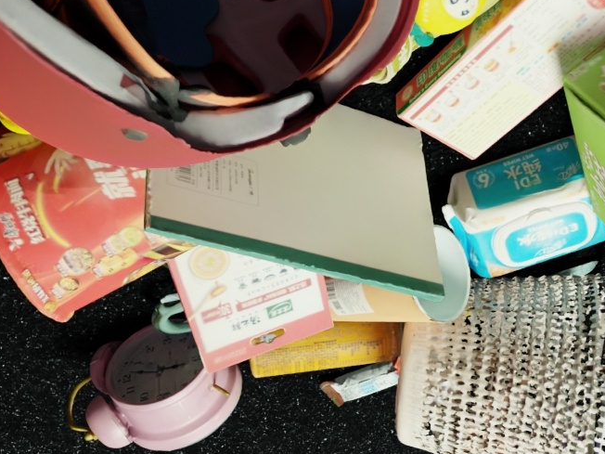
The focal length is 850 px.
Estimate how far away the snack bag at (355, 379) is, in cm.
91.7
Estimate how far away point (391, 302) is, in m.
0.67
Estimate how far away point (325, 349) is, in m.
0.78
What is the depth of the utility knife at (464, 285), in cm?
84.8
